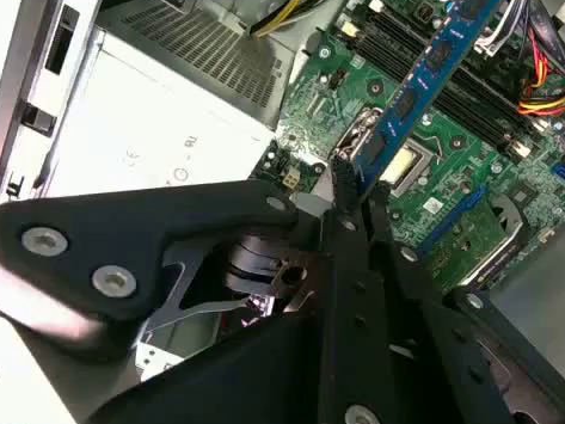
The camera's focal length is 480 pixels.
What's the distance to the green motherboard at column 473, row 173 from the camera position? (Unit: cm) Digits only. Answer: 35.6
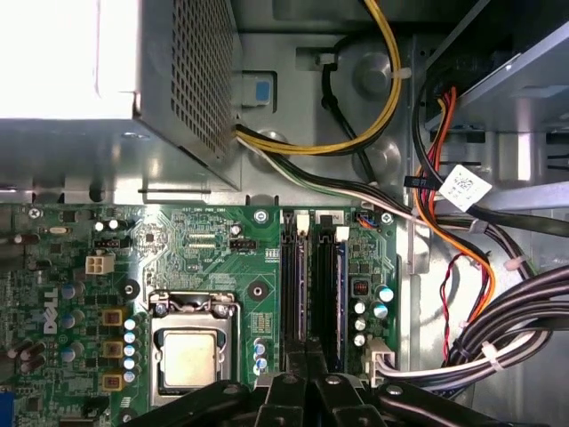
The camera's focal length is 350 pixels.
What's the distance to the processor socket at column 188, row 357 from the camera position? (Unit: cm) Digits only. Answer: 19.7
